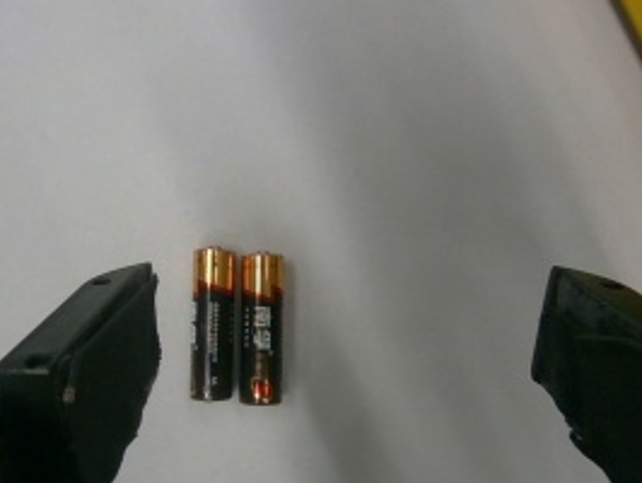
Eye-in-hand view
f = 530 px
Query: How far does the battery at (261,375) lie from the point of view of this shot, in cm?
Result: 16.9 cm
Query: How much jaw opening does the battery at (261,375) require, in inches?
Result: 0.5 in
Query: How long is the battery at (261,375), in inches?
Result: 1.9 in
